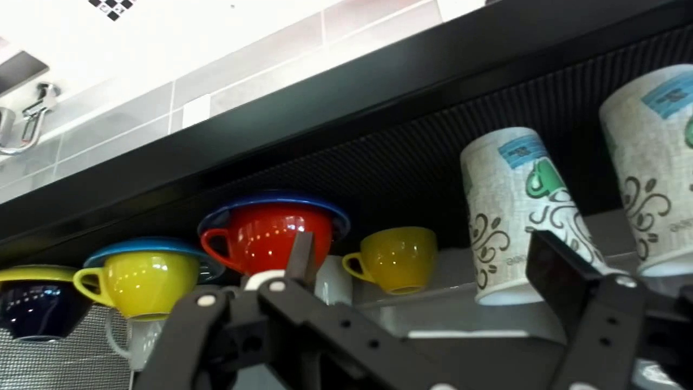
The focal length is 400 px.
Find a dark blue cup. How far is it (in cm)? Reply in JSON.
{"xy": [40, 308], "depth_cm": 43.4}
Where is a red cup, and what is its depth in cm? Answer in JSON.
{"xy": [275, 235], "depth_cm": 32.3}
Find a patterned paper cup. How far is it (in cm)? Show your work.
Position in the image: (509, 216)
Edge pixels: (470, 239), (568, 189)
Span in the image = sqrt((568 - 470)^2 + (239 - 189)^2) = 110 px
Physical span: about 7.2 cm
Depth = focal length * physical span / span in the image = 400 * 7.2 / 110 = 26.2 cm
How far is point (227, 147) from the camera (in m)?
0.293
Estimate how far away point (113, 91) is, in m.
1.060
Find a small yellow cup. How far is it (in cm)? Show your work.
Position in the image: (399, 257)
Edge pixels: (341, 260), (436, 260)
Span in the image = 436 - 341 = 95 px
Physical span: about 11.2 cm
Depth = focal length * physical span / span in the image = 400 * 11.2 / 95 = 47.2 cm
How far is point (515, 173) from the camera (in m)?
0.265
